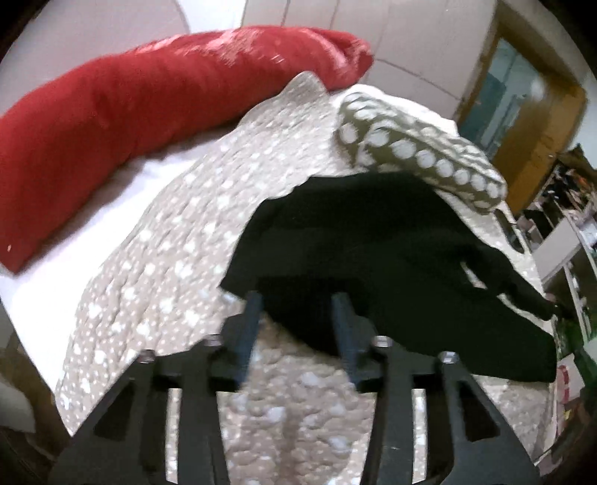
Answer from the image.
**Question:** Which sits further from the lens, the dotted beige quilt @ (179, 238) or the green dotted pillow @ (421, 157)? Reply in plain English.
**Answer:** For the green dotted pillow @ (421, 157) versus the dotted beige quilt @ (179, 238), the deeper object is the green dotted pillow.

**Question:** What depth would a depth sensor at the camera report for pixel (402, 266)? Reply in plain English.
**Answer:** Along the camera's viewing axis, pixel (402, 266) is 9.6 inches out.

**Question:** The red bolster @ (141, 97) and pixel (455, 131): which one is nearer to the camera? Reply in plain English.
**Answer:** Comparing the red bolster @ (141, 97) and pixel (455, 131), the smaller distance from the camera belongs to the red bolster @ (141, 97).

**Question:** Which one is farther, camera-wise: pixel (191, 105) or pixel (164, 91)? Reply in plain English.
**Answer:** Seen from the camera, of pixel (191, 105) and pixel (164, 91) the further one is pixel (191, 105).

